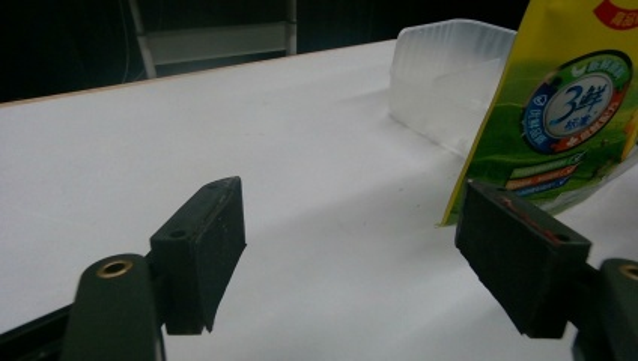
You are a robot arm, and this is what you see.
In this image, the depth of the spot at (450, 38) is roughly 40.9 cm.
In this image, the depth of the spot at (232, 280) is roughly 20.6 cm.
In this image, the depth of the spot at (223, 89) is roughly 41.6 cm.
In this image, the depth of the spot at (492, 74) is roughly 38.8 cm.
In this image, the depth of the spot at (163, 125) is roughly 34.1 cm.
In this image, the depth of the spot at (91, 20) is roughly 134.2 cm.
